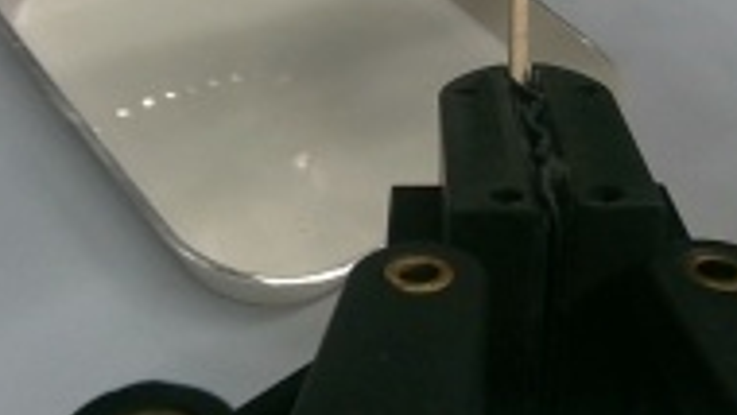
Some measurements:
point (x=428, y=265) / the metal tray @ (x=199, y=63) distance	18.6 centimetres.
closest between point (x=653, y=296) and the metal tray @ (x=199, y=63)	Point (x=653, y=296).
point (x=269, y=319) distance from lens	19.8 centimetres.
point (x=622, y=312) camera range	7.9 centimetres.
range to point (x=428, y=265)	7.5 centimetres.
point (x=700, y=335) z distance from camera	6.5 centimetres.
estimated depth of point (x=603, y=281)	7.9 centimetres.
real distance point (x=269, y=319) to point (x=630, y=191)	13.1 centimetres.
